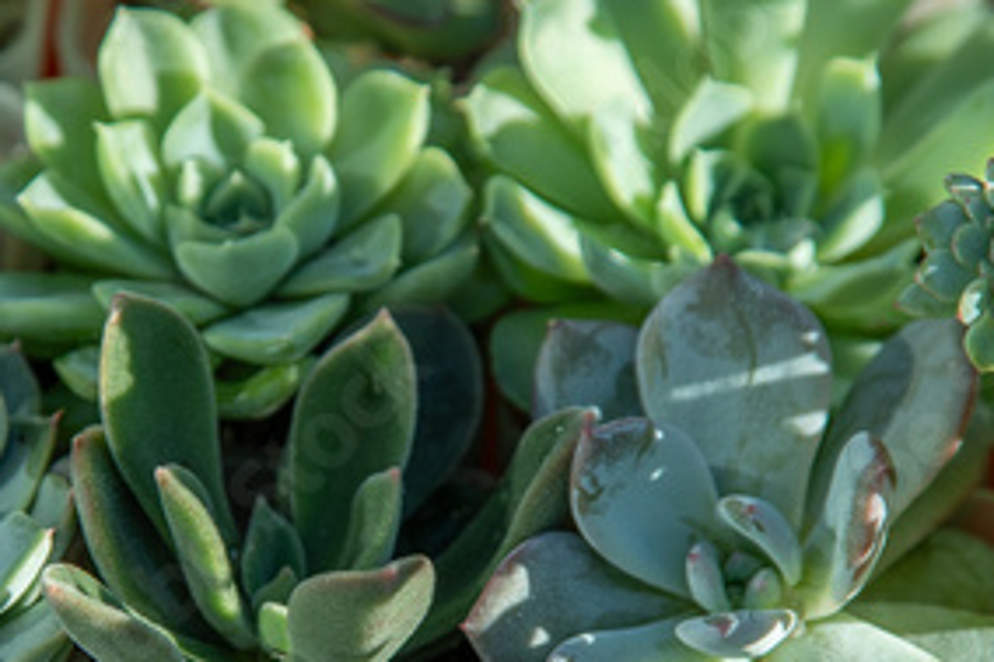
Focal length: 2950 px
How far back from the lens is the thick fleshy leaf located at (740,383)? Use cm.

43.0 centimeters

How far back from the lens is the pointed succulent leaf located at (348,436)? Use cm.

43.7 centimeters

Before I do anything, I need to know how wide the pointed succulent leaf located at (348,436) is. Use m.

0.018 meters

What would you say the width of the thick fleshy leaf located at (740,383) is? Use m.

0.027 meters

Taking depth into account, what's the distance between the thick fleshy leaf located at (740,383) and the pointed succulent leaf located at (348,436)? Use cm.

5.8 centimeters

